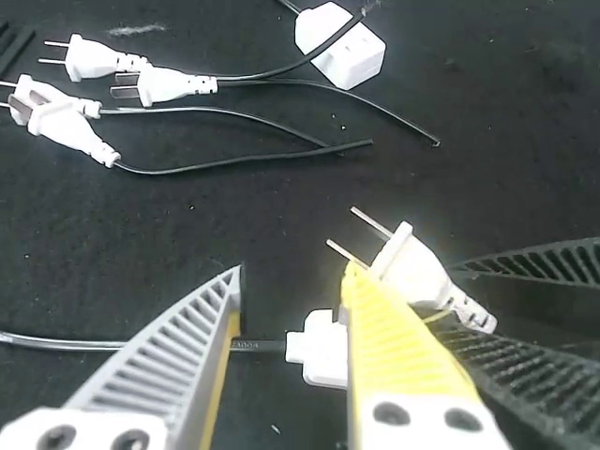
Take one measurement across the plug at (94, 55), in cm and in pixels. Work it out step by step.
True span ≈ 2.0 cm
Edge pixels: (87, 77), (99, 43)
Span in pixels = √((99 − 87)² + (77 − 43)²) = 36 px
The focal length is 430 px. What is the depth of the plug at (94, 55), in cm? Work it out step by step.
Distance from the camera = focal length × true span / span in pixels = 430 × 2.0 / 36 = 23.9 cm
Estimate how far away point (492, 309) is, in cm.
12.6
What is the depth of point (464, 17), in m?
0.281
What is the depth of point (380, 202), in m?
0.214
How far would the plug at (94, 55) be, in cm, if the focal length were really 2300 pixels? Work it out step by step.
Distance from the camera = focal length × true span / span in pixels = 2300 × 2.0 / 36 = 127.8 cm
